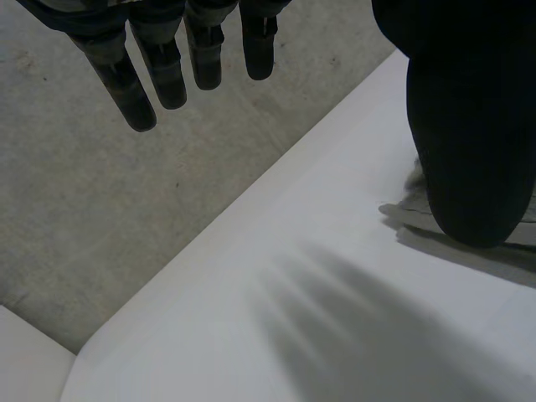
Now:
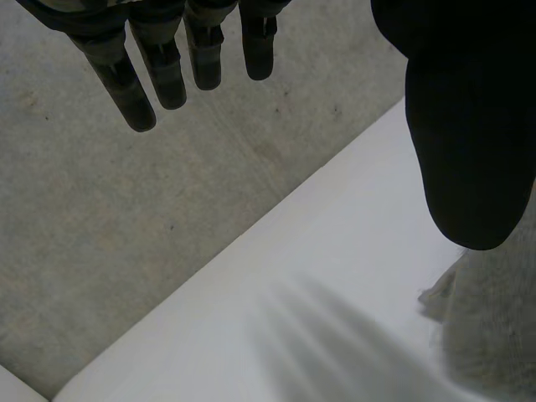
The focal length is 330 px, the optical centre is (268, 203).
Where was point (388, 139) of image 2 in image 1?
[387, 83]
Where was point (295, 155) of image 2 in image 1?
[294, 108]
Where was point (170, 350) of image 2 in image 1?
[186, 292]
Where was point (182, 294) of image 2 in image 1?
[192, 248]
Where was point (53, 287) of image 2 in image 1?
[67, 247]
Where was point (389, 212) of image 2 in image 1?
[391, 142]
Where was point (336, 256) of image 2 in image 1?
[341, 188]
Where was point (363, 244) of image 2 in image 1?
[367, 173]
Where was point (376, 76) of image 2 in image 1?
[373, 23]
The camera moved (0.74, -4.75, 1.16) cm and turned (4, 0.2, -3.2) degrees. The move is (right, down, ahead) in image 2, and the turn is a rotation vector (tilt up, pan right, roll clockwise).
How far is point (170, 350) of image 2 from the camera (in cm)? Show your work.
Same point in image 1: (186, 292)
Lens distortion: small
With the camera's turn undone = (186, 292) rotated by (-4, -0.2, 3.2) degrees = (177, 312)
Parallax in y = 312 - 350 = -38 px
Pixels from centre = 312 - 203 = 109 px
Depth = (focal length * move down - pixels from centre * move ahead) / parallax = (330 * (-4.75) - 109 * 1.16) / (-38) = (-1567.5 - 126.44) / (-38) = -1693.94 / (-38) = 44.6 cm
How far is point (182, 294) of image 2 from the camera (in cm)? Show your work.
Same point in image 1: (192, 248)
Lens distortion: small
With the camera's turn undone = (192, 248) rotated by (-4, -0.2, 3.2) degrees = (187, 267)
Parallax in y = 267 - 294 = -27 px
Pixels from centre = 267 - 203 = 64 px
Depth = (focal length * move down - pixels from centre * move ahead) / parallax = (330 * (-4.75) - 64 * 1.16) / (-27) = (-1567.5 - 74.24) / (-27) = -1641.74 / (-27) = 60.8 cm
